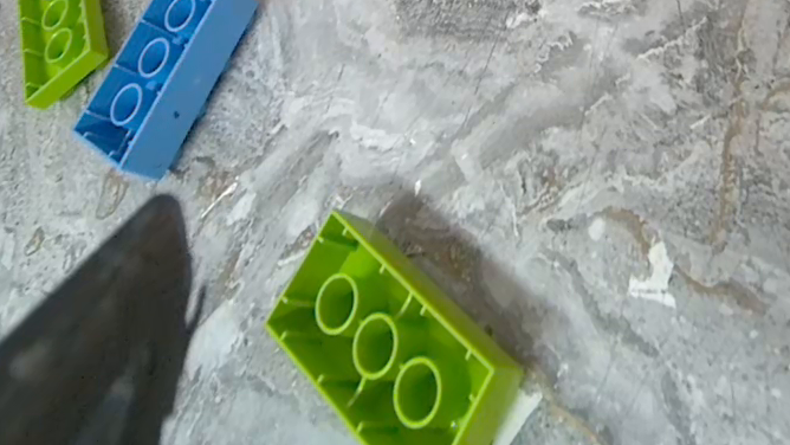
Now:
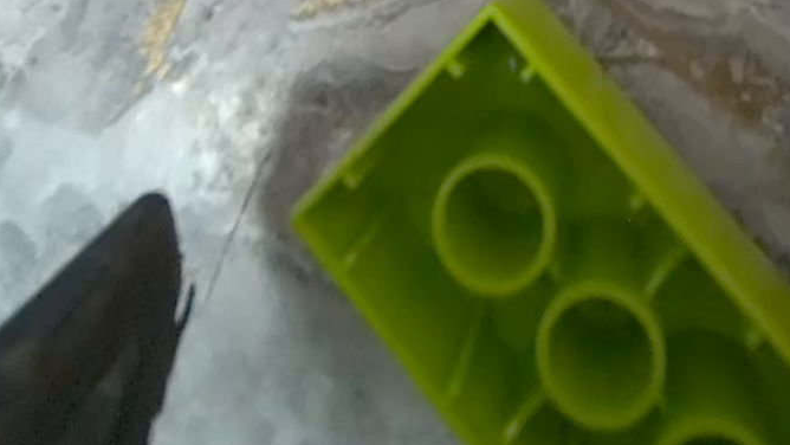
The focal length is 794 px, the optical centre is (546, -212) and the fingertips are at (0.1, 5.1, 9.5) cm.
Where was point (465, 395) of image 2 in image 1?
[326, 380]
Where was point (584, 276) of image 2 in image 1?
[370, 313]
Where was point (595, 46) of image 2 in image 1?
[398, 249]
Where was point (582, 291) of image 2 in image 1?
[369, 319]
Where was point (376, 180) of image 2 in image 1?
[296, 299]
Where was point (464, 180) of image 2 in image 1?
[327, 287]
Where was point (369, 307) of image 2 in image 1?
[291, 354]
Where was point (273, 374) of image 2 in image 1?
out of view
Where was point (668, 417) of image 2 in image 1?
[401, 364]
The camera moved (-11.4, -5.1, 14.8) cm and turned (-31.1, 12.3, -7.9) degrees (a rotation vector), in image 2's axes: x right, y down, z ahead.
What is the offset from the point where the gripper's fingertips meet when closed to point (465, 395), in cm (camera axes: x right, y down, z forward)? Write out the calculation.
Same point in image 1: (326, 380)
Lens distortion: small
Corrected for the turn = (326, 380) rotated by (31.1, -12.3, 7.9) degrees = (147, -152)
Parallax in y = -152 - 395 = -547 px
Pixels from centre = -152 - (-212) = 60 px
Depth = (focal length × move down - pixels from centre × move ahead) / parallax = (794 × (-5.1) - 60 × 14.8) / (-547) = (-4049.4 - 888) / (-547) = -4937.4 / (-547) = 9.0 cm
Right of the camera ≈ -0.9 cm
Down from the camera ≈ 6.5 cm
From the fingertips = (right, down, depth) - fingertips = (-0.9, 6.5, 9.0) - (0.1, 5.1, 9.5) = (-1.0, 1.4, -0.5) cm
Between the fingers? maybe
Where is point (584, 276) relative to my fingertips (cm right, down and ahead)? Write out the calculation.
Same point in image 1: (370, 313)
Lens distortion: small, but non-square pixels can throw off triangulation
Depth ≈ 8.4 cm
Right of the camera ≈ 0.4 cm
Down from the camera ≈ 4.8 cm
From the fingertips = (right, down, depth) - fingertips = (0.4, 4.8, 8.4) - (0.1, 5.1, 9.5) = (0.3, -0.3, -1.1) cm
Between the fingers? yes
